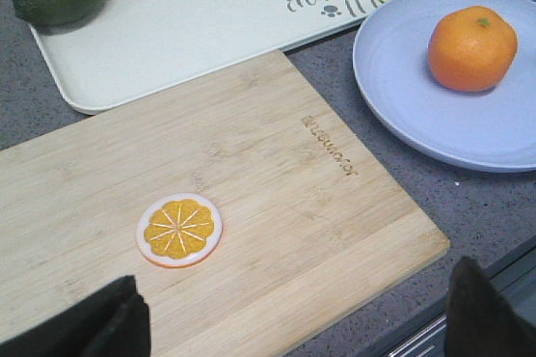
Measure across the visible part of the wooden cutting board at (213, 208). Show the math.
Real span ≈ 27.2 cm
Opposite edges: (8, 338), (345, 126)
Apparent span = sqrt((345 - 8)^2 + (338 - 126)^2) = 398 px
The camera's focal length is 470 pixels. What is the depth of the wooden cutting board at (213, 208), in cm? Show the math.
Distance = focal length * real span / apparent span = 470 * 27.2 / 398 = 32.1 cm
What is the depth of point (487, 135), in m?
0.398
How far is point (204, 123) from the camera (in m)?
0.382
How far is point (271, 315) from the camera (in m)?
0.300
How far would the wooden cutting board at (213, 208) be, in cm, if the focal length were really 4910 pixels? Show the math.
Distance = focal length * real span / apparent span = 4910 * 27.2 / 398 = 335.6 cm
